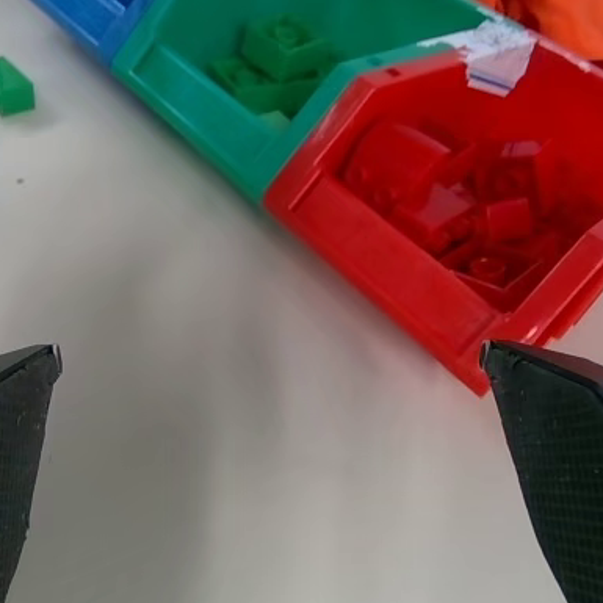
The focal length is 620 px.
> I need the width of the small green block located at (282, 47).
about 4.4 centimeters
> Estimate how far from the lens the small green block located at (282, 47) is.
about 33.6 centimeters
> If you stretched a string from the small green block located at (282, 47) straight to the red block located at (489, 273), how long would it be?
about 17.3 centimeters
